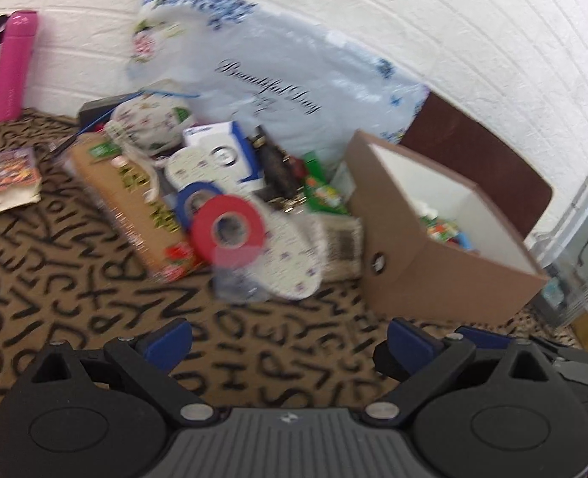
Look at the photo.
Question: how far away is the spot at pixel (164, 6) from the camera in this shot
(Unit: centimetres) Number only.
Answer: 34.1

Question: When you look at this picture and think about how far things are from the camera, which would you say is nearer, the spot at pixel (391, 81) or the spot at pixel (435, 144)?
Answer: spot at pixel (391, 81)

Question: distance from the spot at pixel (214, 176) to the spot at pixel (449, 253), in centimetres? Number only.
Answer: 26.4

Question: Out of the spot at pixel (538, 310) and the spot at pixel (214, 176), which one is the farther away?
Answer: spot at pixel (538, 310)

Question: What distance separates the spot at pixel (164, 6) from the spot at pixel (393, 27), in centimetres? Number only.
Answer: 36.2

